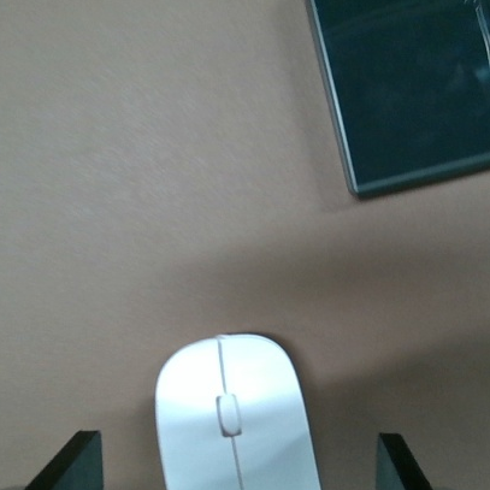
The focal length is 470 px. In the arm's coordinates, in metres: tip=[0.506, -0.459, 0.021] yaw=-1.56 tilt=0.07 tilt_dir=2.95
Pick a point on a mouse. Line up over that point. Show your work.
Mouse: at (238, 441)
Spot straight below the gripper: (243, 425)
Offset right in the picture ~ -0.002 m
Offset up in the picture ~ -0.006 m
Picture right, in the arm's axes = (cos(yaw), sin(yaw)) = (cos(-1.56), sin(-1.56)) = (0.011, -1.000)
Picture up, in the arm's axes = (-sin(yaw), cos(yaw)) = (1.000, 0.011)
Move = offset right * picture right + offset up * picture up = -0.002 * (0.011, -1.000) + (-0.006) * (1.000, 0.011) = (-0.006, 0.002) m
New position = tip + move = (0.506, -0.459) + (-0.006, 0.002) = (0.500, -0.457) m
Distance to move = sqrt((-0.006)**2 + 0.002**2) = 0.006 m
Already lined up (within 0.02 m)? 0.006 < 0.02, so yes
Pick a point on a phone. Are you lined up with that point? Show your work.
Phone: at (424, 76)
Spot straight below the gripper: (243, 425)
Offset right in the picture ~ 0.069 m
Offset up in the picture ~ 0.128 m
Picture right, in the arm's axes = (cos(yaw), sin(yaw)) = (cos(-1.56), sin(-1.56)) = (0.011, -1.000)
Picture up, in the arm's axes = (-sin(yaw), cos(yaw)) = (1.000, 0.011)
Move = offset right * picture right + offset up * picture up = 0.069 * (0.011, -1.000) + 0.128 * (1.000, 0.011) = (0.129, -0.068) m
New position = tip + move = (0.506, -0.459) + (0.129, -0.068) = (0.635, -0.527) m
Distance to move = sqrt(0.129**2 + (-0.068)**2) = 0.146 m
Lined up (within 0.02 m)? 0.146 >= 0.02, so no
